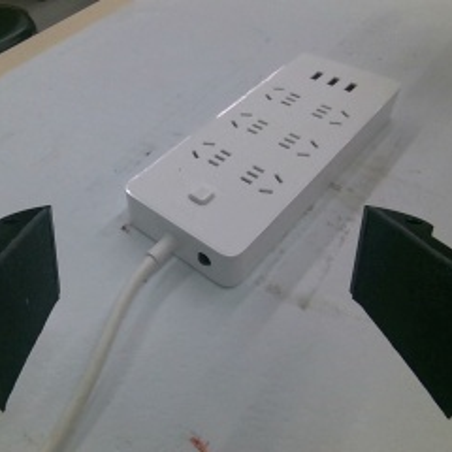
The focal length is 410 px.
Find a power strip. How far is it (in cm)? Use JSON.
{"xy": [223, 194], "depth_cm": 24.0}
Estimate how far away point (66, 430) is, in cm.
18.8
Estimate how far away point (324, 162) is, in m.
0.253
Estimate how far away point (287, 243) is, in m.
0.251
